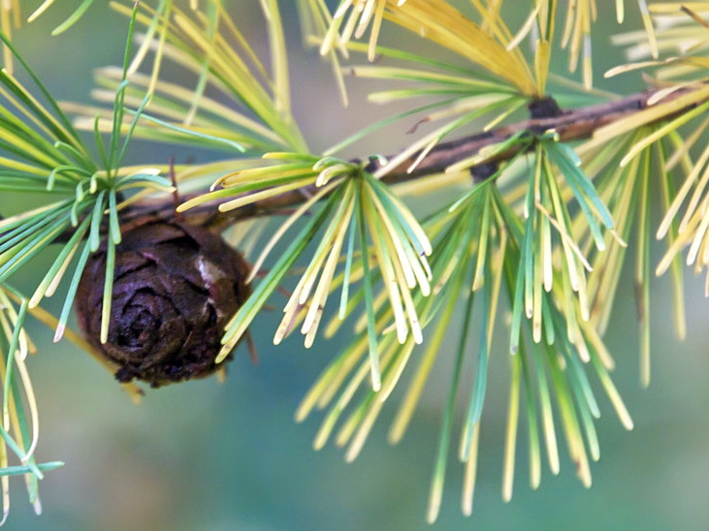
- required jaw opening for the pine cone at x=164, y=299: 2.2cm.
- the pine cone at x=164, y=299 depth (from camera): 16.5cm.
